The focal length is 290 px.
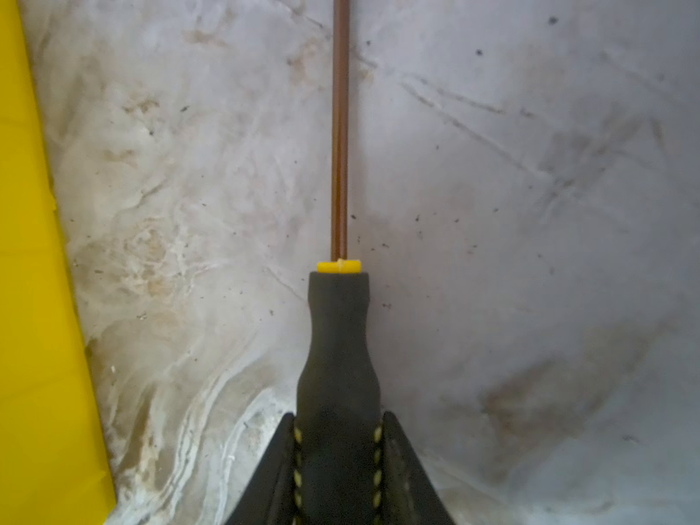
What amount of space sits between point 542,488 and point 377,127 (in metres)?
0.116

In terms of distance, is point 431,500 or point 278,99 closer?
point 431,500

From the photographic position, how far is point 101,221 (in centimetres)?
11.7

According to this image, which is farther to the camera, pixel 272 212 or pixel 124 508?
pixel 124 508

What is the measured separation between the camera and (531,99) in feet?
0.278

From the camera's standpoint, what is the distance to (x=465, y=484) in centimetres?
9.7

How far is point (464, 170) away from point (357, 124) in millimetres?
36

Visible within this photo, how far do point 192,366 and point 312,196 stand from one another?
0.257 feet

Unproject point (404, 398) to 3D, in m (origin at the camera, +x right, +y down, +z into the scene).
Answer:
(0.018, 0.042, 0.099)

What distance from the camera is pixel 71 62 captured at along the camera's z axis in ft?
0.373

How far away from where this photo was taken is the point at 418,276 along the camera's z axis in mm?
94

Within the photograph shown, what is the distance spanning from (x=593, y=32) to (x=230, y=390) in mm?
155

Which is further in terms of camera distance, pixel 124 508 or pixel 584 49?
pixel 124 508

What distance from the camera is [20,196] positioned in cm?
10.7

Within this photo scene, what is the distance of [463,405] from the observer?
0.095 m

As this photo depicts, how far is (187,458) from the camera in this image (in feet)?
0.387

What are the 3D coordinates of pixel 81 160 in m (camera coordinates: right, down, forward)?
(-0.111, -0.039, 0.116)

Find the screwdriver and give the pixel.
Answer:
(338, 336)
